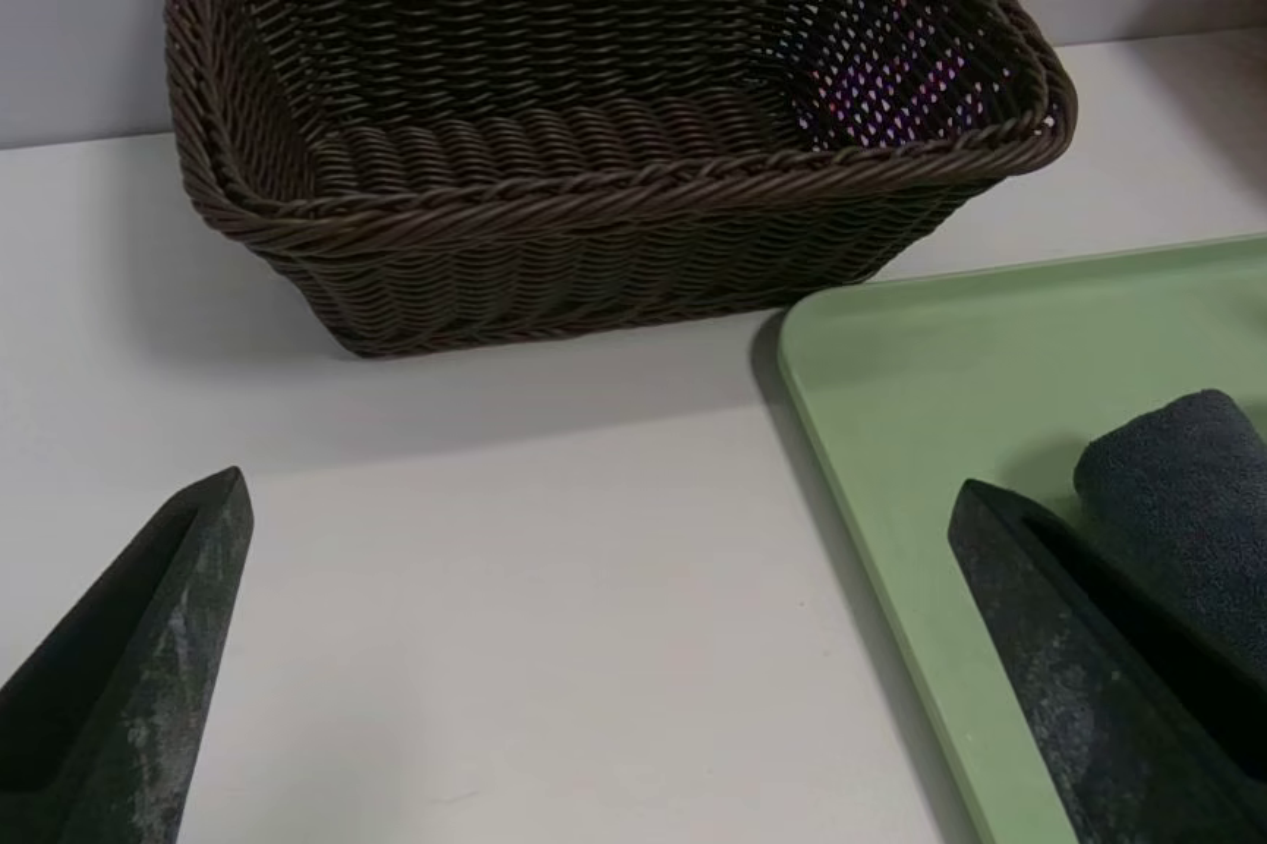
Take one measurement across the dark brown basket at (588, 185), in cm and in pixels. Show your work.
Real size: about 26.0 cm
Edge pixels: (183, 178), (1001, 178)
Size in the image = 1001 - 183 = 818 px
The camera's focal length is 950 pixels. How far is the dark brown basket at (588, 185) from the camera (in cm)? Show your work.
Distance from the camera = focal length * real size / size in the image = 950 * 26.0 / 818 = 30.2 cm
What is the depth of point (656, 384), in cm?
37.7
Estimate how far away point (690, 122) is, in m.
0.445
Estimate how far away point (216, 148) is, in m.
0.290
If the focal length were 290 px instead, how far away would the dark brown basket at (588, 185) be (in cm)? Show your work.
Distance from the camera = focal length * real size / size in the image = 290 * 26.0 / 818 = 9.2 cm
